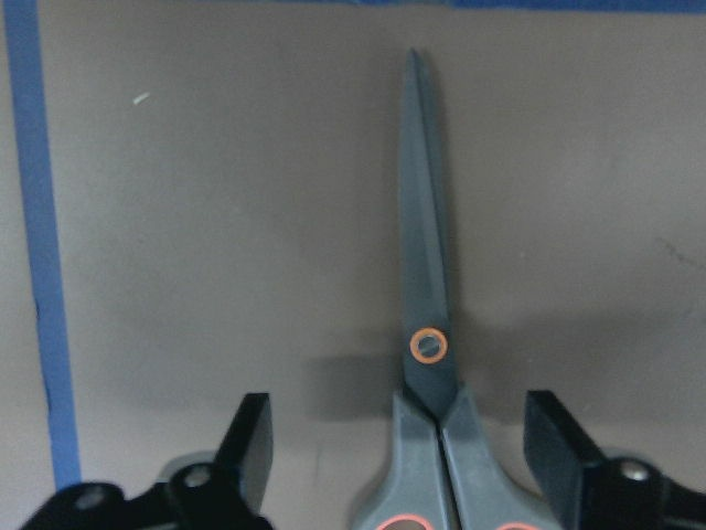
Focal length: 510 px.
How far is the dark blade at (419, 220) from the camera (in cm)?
14.7
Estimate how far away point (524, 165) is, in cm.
14.2
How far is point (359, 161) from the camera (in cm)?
14.5
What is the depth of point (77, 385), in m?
0.17
